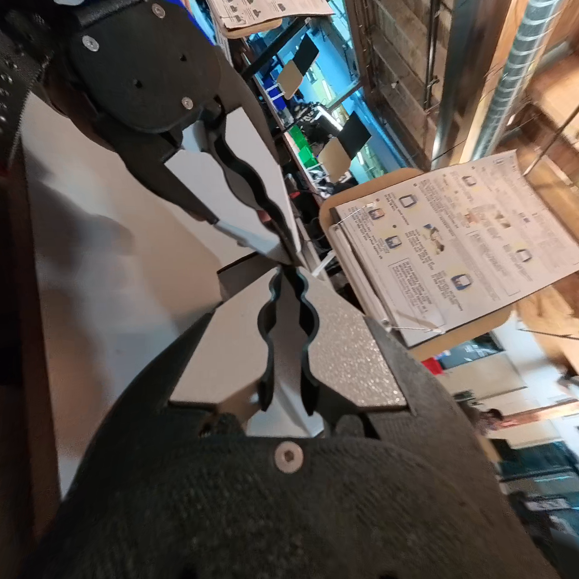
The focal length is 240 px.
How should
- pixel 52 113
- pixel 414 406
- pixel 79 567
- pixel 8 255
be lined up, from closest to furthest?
pixel 79 567
pixel 414 406
pixel 8 255
pixel 52 113

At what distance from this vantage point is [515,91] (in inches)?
93.30

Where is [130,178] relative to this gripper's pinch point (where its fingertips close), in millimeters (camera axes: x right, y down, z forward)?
(-175, -108, 114)

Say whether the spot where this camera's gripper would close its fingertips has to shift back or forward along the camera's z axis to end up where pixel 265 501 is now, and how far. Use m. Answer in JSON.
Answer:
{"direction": "back", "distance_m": 0.109}

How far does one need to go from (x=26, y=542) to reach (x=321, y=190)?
2.478m

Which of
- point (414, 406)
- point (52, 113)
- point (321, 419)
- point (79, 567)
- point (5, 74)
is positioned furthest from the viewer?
point (321, 419)

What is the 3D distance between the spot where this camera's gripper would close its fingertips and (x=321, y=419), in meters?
0.297

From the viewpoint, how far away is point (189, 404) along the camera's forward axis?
6.4cm

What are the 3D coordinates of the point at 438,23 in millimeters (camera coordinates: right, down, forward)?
(2291, -4079, 3732)

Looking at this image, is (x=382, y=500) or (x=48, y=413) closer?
(x=382, y=500)

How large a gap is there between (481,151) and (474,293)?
4.177m

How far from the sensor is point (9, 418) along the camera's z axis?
0.400 feet

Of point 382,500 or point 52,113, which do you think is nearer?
point 382,500

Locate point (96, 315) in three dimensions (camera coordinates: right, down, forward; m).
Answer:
(-0.138, 0.018, 0.173)

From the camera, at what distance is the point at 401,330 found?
0.401 metres

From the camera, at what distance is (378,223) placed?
1.481 feet

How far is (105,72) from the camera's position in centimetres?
11.4

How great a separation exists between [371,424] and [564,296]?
6.203 meters

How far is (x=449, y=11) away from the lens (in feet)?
11.332

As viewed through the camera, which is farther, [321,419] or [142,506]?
[321,419]

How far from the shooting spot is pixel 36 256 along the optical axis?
15.9 centimetres

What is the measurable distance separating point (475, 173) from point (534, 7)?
2612 mm

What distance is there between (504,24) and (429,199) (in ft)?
11.379

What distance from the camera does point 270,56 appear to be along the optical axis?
1367mm

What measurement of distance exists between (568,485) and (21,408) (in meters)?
7.435

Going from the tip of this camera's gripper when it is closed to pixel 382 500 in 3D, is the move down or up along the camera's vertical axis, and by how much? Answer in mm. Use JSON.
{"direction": "down", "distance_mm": 53}

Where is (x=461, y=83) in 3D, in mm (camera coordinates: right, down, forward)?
(1989, -2372, 2804)
